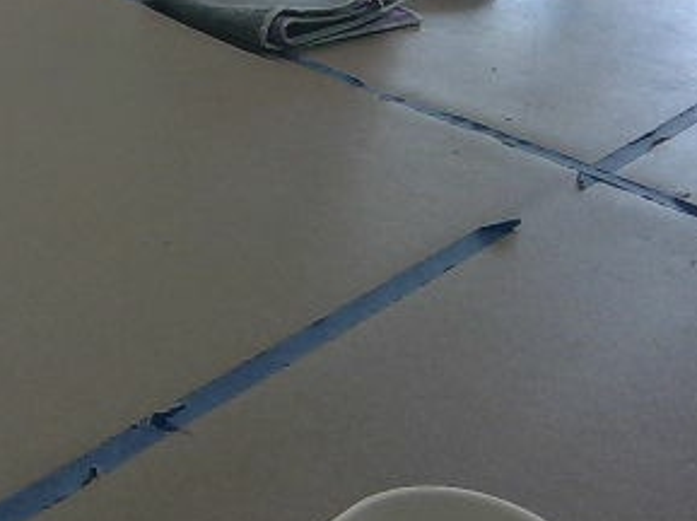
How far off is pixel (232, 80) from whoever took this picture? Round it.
Around 0.57 m.
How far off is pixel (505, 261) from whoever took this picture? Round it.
Around 0.44 m.
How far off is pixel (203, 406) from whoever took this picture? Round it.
Around 0.34 m.
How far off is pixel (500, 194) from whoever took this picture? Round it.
Around 0.49 m.
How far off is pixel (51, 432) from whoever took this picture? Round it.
Around 0.32 m.
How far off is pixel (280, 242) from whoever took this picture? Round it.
Around 0.43 m.
